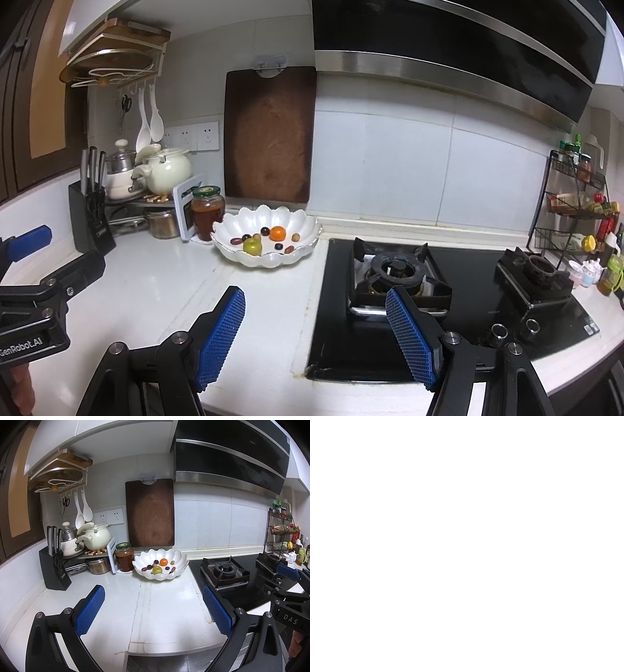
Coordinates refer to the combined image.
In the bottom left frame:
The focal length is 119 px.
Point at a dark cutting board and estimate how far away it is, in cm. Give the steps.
Pixel: (151, 513)
Endpoints: (126, 514), (174, 512)
Size in the image = √((174 − 126)² + (514 − 512)²) = 48 px
True size ≈ 26.3 cm
Depth = focal length × true size / size in the image = 119 × 26.3 / 48 = 65.2 cm
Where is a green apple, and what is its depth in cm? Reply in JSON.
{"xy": [157, 570], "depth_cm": 54.3}
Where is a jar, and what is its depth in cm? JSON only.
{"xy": [124, 556], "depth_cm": 58.5}
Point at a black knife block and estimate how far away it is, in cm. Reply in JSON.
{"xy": [55, 572], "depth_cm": 42.1}
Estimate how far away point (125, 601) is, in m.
0.425
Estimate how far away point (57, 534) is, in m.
0.417
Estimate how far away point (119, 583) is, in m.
0.532
